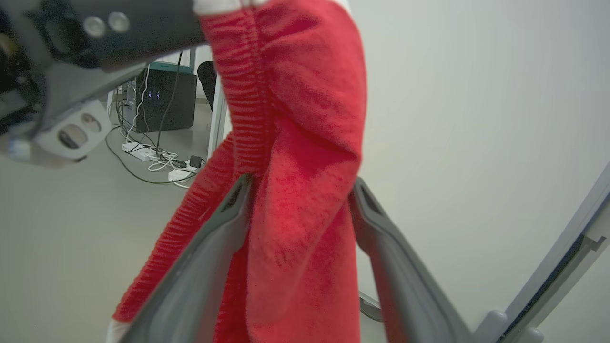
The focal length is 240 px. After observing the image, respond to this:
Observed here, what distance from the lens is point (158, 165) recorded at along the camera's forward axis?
1.303 meters

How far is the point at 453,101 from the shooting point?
50.2 centimetres

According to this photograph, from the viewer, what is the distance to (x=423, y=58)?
513 mm

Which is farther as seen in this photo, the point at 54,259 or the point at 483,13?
the point at 54,259

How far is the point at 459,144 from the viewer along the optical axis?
0.513 m

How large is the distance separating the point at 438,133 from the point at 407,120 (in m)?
0.074

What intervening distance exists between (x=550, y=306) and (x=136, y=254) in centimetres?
112.6

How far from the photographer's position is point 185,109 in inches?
80.06

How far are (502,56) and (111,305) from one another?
1066mm

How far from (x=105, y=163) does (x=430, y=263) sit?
152.5 centimetres

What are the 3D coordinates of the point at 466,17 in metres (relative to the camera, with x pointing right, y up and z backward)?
(0.336, 0.315, -0.460)

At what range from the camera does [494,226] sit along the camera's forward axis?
1.682ft

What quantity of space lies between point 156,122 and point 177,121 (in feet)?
0.964

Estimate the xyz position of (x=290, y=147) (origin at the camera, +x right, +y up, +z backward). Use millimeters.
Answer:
(-5, 9, -90)

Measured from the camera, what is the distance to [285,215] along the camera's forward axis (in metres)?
0.086

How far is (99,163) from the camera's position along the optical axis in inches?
46.74

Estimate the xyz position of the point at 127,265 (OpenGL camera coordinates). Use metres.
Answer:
(-0.536, -0.290, -0.693)

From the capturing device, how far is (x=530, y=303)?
0.517 metres

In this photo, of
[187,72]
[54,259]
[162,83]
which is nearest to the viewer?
[54,259]

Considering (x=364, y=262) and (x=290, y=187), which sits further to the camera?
(x=364, y=262)

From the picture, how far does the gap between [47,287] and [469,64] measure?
3.781 ft

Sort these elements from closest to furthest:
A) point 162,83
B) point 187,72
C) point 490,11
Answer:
point 490,11 < point 162,83 < point 187,72

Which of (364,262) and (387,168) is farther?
(364,262)
